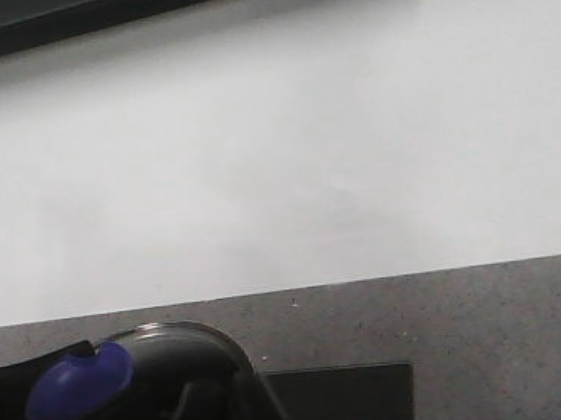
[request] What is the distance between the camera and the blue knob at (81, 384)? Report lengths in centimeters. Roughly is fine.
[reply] 39
